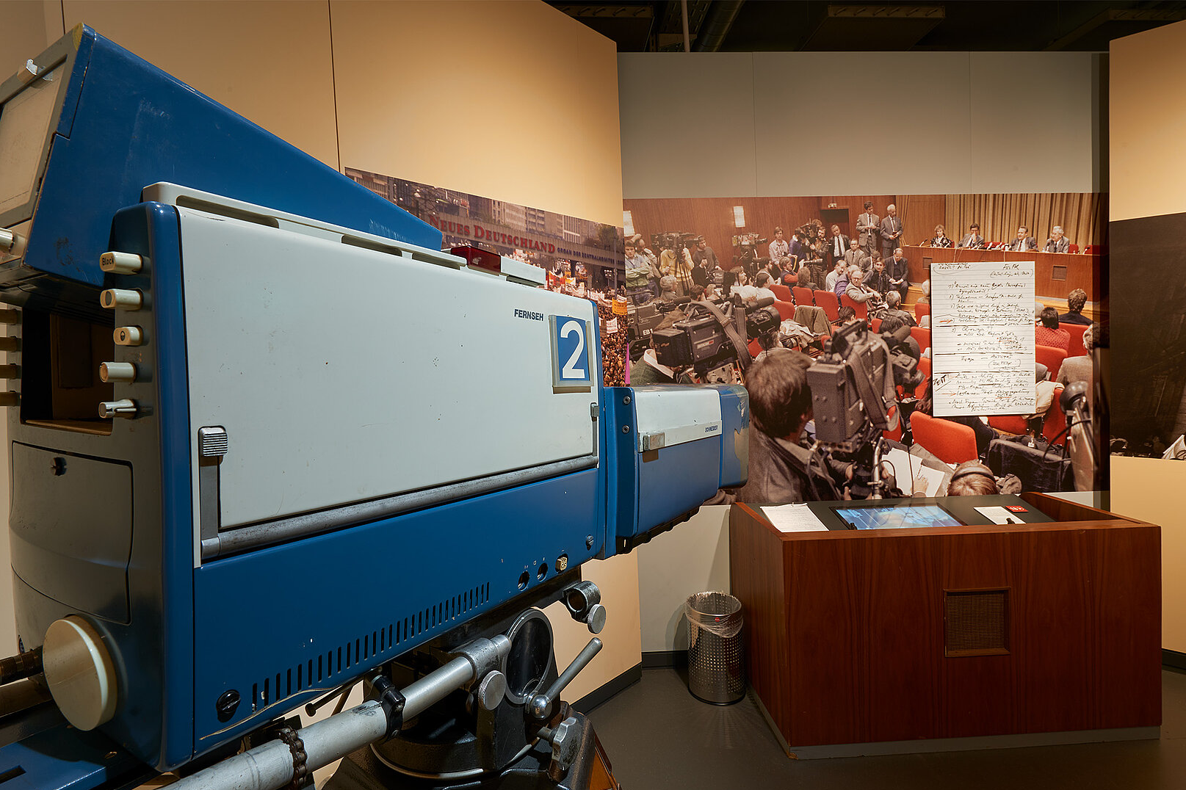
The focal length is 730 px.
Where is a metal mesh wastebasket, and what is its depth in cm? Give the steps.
Position in the image: (715, 647)
Edges: (711, 591), (720, 703)
Apparent size = sqrt((720 - 711)^2 + (703 - 591)^2) = 112 px
True size: about 40.7 cm
Distance = focal length * true size / apparent size = 730 * 40.7 / 112 = 265.3 cm
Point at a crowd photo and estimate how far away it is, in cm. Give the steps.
Position in the image: (861, 343)
Edges: (618, 292), (1107, 407)
Apparent size = sqrt((1107 - 618)^2 + (407 - 292)^2) = 502 px
True size: about 198.3 cm
Distance = focal length * true size / apparent size = 730 * 198.3 / 502 = 288.4 cm
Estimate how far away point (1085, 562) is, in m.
2.29
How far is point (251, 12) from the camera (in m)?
1.73
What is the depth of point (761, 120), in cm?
285.4
